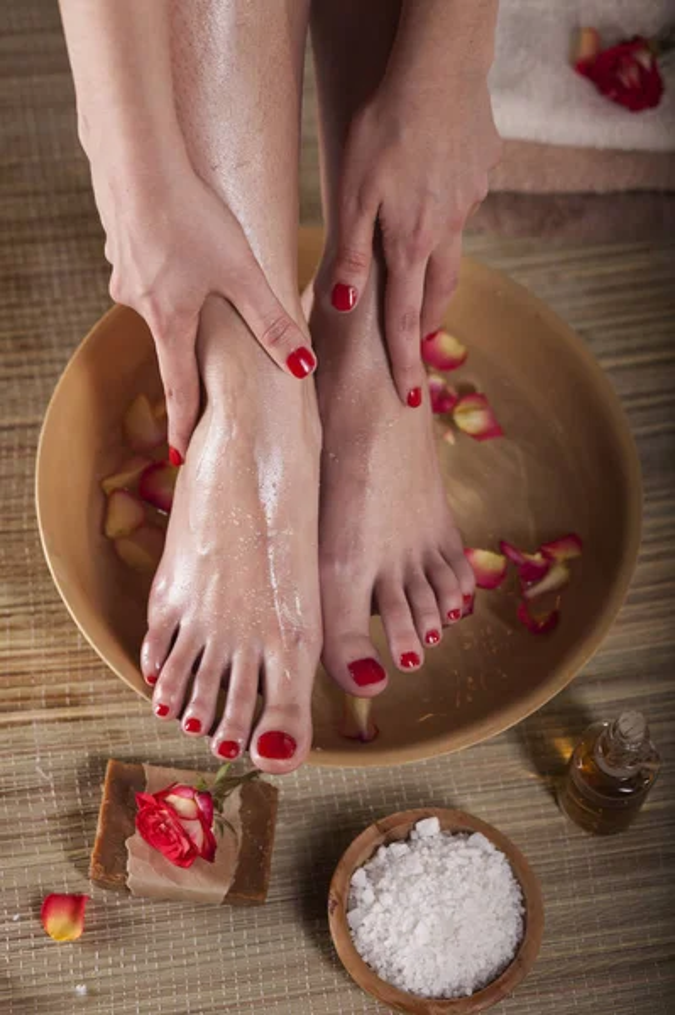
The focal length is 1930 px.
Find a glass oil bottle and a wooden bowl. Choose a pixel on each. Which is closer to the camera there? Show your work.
Glass oil bottle: pixel (609, 775), depth ≈ 105.9 cm
Wooden bowl: pixel (484, 494), depth ≈ 118.6 cm
Depths: 105.9 < 118.6
Answer: glass oil bottle
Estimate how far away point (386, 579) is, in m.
1.121
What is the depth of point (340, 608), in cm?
110.4
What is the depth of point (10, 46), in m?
1.380
